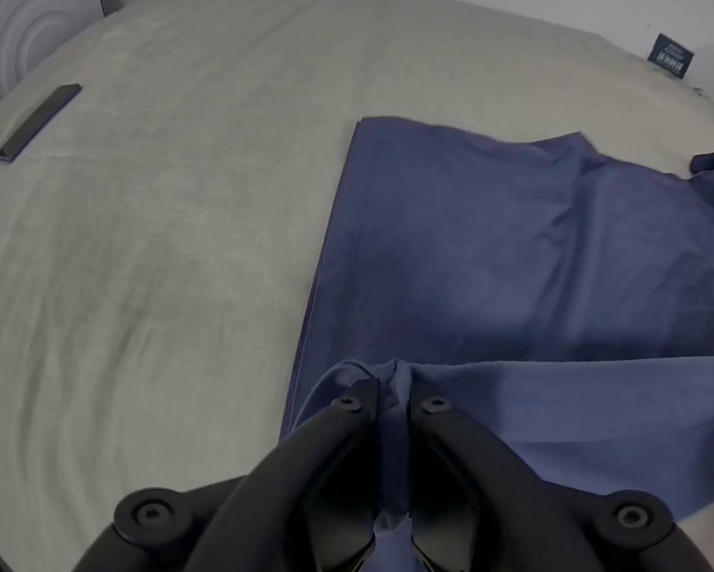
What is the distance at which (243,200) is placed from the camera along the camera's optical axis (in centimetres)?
22.6

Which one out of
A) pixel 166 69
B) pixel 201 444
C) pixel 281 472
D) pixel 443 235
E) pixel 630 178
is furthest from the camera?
pixel 166 69

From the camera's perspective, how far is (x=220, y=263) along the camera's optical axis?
20.3cm

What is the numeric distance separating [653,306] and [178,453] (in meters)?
0.342

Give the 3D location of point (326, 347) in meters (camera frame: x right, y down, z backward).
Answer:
(-0.017, 0.034, -0.180)

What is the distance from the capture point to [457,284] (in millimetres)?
198

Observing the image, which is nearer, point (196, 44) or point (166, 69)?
point (166, 69)

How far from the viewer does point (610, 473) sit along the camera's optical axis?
5.62 inches

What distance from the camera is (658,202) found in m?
0.243

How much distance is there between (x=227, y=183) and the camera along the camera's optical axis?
0.766 feet

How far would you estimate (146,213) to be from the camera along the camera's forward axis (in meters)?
0.220

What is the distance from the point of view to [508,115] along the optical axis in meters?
0.293

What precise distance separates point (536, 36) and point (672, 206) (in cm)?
48.5

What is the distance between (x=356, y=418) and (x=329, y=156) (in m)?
0.213

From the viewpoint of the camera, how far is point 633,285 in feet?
0.649

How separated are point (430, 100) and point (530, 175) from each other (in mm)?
136

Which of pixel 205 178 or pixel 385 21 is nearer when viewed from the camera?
pixel 205 178

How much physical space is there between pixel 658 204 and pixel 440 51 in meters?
0.347

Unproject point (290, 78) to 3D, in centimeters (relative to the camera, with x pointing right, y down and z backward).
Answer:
(-7.9, -22.3, -30.7)

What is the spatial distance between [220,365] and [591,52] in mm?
854

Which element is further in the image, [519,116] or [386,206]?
[519,116]

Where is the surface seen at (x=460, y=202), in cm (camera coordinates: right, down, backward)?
(7.6, -6.0, -22.6)

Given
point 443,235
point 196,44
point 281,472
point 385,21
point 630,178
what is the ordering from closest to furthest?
point 281,472, point 443,235, point 630,178, point 196,44, point 385,21
